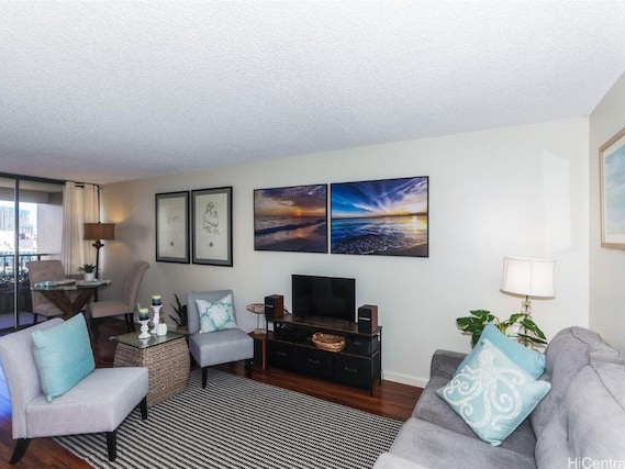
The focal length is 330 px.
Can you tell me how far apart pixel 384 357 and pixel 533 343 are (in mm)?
1360

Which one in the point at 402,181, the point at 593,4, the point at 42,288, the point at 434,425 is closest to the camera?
the point at 593,4

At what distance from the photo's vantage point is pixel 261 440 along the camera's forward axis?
241 cm

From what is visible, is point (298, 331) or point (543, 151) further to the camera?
point (298, 331)

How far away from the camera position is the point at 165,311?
5.15 meters

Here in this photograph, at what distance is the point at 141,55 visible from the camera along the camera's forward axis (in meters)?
1.68

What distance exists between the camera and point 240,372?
3630 millimetres

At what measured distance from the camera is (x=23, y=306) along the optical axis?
515cm

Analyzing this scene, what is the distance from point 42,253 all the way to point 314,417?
17.4ft

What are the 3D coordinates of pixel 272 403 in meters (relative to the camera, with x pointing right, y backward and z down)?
(-0.36, -2.95, 1.51)

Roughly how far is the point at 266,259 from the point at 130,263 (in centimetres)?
292

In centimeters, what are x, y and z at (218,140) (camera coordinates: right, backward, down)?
(-93, -324, -93)

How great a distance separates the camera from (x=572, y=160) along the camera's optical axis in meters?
2.68

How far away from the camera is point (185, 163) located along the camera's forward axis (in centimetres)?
426

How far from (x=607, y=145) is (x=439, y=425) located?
2.06m

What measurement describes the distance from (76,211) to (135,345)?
3.94 m

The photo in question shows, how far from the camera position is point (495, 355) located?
1.96 meters

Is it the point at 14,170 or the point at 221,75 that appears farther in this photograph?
the point at 14,170

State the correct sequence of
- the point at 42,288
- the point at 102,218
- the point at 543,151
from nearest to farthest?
the point at 543,151 → the point at 42,288 → the point at 102,218

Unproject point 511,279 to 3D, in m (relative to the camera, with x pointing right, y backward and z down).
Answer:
(1.47, -2.48, 0.33)

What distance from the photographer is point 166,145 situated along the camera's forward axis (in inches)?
134

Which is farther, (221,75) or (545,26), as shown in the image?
(221,75)

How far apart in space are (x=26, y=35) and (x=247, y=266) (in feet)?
10.5
